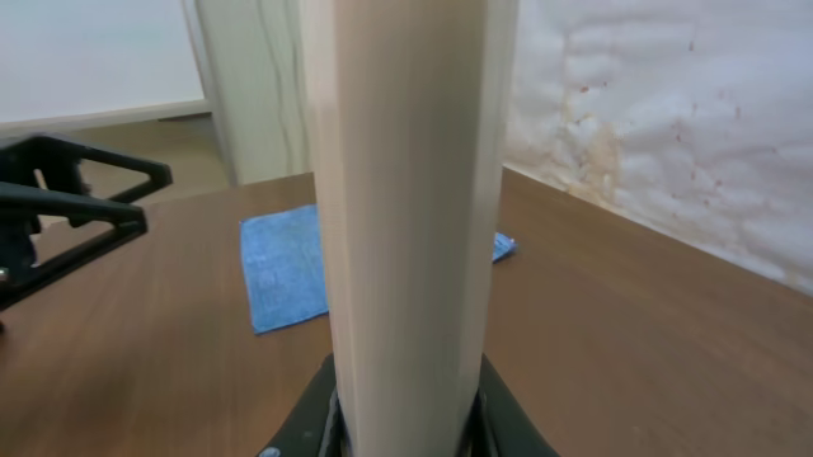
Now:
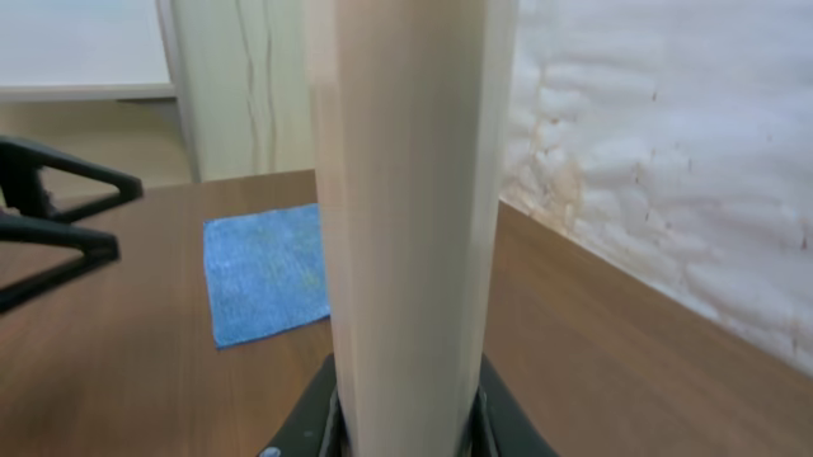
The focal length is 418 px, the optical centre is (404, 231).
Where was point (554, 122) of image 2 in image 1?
[584, 90]
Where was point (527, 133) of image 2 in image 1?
[557, 106]
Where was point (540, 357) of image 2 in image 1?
[584, 327]
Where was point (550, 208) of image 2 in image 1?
[587, 181]
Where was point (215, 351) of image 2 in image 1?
[254, 336]
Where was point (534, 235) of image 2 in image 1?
[571, 209]
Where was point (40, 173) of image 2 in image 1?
[78, 166]
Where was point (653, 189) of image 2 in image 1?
[698, 146]
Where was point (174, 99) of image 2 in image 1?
[209, 114]
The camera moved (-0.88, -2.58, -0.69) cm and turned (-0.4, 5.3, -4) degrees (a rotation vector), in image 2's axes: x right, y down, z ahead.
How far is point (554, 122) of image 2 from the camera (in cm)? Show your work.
In image 1: (584, 90)
Lens distortion: small
Without the rotation = (584, 90) rotated by (0.4, -5.3, 4) degrees = (549, 103)
Disparity in y = 103 - 122 = -19 px
Pixels from centre = 103 - 231 = -128 px
Depth = (focal length * move down - pixels from centre * move ahead) / disparity = (418 * (-2.58) - (-128) * (-0.69)) / (-19) = (-1078.44 - 88.32) / (-19) = -1166.76 / (-19) = 61.4 cm
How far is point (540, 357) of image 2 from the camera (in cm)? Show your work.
In image 1: (584, 327)
Lens distortion: small
Without the rotation = (584, 327) rotated by (0.4, -5.3, 4) degrees = (533, 331)
Disparity in y = 331 - 357 = -26 px
Pixels from centre = 331 - 231 = 100 px
Depth = (focal length * move down - pixels from centre * move ahead) / disparity = (418 * (-2.58) - 100 * (-0.69)) / (-26) = (-1078.44 - (-69)) / (-26) = -1009.44 / (-26) = 38.8 cm
